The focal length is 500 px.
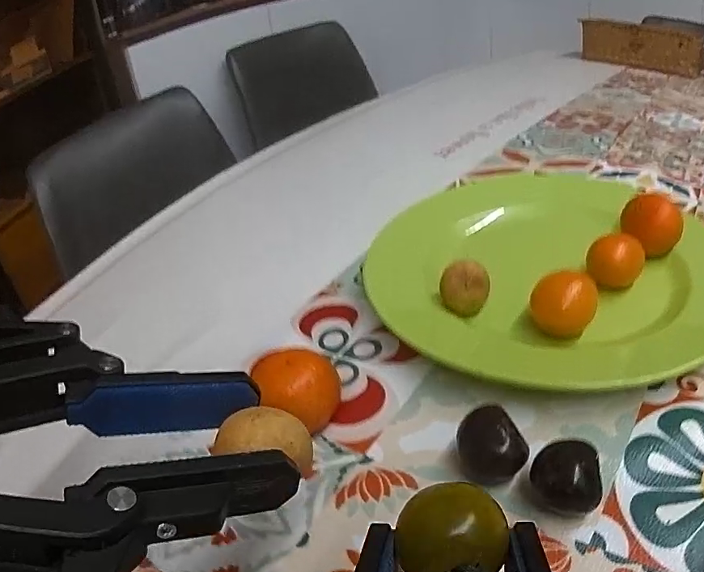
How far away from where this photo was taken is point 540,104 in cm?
61.8

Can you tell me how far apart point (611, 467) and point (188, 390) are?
157mm

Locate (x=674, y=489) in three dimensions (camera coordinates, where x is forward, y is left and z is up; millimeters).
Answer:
(150, -123, -74)

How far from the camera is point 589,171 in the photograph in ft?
1.33

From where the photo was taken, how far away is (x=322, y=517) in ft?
0.60

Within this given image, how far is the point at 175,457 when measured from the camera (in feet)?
0.75

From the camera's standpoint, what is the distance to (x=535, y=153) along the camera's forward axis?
457mm

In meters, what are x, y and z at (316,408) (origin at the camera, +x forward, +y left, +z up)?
(0.205, 0.015, -0.050)

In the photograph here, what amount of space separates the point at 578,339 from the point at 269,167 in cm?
43.7

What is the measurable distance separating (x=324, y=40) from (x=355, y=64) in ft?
0.36

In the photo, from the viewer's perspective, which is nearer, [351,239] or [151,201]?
[351,239]

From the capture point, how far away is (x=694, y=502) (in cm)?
14.2

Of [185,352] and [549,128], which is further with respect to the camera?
[549,128]

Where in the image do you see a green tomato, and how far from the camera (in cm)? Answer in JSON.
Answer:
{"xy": [451, 535], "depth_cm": 9.7}

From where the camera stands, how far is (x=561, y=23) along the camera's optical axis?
170.8cm

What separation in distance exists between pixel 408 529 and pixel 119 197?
89.2 cm

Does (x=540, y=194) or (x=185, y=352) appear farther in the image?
(x=540, y=194)

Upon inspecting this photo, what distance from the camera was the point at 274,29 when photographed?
3.782ft
